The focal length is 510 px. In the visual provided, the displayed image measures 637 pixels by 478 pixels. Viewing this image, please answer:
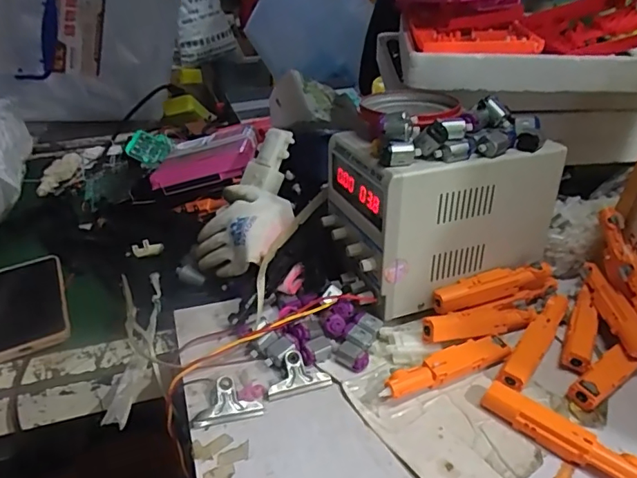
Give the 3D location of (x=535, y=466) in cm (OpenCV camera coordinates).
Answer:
(16.0, 16.8, 38.0)

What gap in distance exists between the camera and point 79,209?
0.717m

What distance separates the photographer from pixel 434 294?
1.579 ft

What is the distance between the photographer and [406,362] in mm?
449

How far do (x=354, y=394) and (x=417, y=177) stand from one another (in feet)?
0.609

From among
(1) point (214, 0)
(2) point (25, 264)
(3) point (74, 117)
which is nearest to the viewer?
(2) point (25, 264)

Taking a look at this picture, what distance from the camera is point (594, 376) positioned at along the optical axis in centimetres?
42.3

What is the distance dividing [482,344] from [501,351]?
0.018m

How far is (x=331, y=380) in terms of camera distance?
1.445ft

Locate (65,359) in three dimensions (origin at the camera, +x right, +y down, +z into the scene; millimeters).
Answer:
(-233, 111, 472)

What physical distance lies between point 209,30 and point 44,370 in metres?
2.451

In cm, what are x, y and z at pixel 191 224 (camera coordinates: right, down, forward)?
(-15.4, -1.8, 62.5)

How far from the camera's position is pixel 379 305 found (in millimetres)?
471

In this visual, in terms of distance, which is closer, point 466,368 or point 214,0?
point 466,368

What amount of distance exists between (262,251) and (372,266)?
0.106 m

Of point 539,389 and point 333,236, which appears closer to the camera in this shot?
point 539,389

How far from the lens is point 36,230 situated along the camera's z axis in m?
0.692

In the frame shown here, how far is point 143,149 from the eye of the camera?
29.32 inches

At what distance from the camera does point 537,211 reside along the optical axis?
483 millimetres

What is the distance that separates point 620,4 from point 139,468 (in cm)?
94.2

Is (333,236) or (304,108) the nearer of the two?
(333,236)

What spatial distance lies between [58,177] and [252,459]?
0.578 meters

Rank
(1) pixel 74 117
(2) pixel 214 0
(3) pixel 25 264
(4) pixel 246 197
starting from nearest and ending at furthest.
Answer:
(4) pixel 246 197, (3) pixel 25 264, (1) pixel 74 117, (2) pixel 214 0
